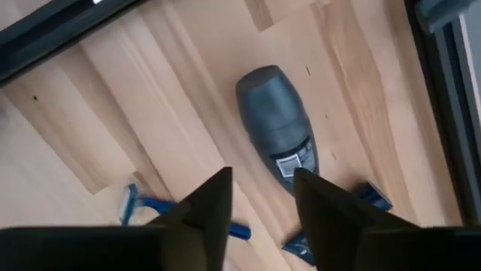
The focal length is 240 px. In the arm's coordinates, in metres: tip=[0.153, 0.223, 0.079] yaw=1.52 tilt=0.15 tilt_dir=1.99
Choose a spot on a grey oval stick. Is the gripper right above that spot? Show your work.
Grey oval stick: at (277, 128)
Spot straight below the gripper: (239, 129)
Offset right in the image ≈ 0.021 m
Offset up in the image ≈ 0.010 m
Image right, in the arm's axes = (cos(yaw), sin(yaw)) = (cos(1.52), sin(1.52)) = (0.051, 0.999)
Image up, in the arm's axes = (-sin(yaw), cos(yaw)) = (-0.999, 0.051)
Move = offset right · image right + offset up · image up = 0.021 · (0.051, 0.999) + 0.010 · (-0.999, 0.051) = (-0.009, 0.021) m
Goal = tip + move = (0.153, 0.223) + (-0.009, 0.021) = (0.144, 0.244) m
Length of the move = √((-0.009)² + 0.021²) = 0.023 m
Lined up (within 0.02 m)? 0.023 ≥ 0.02, so no
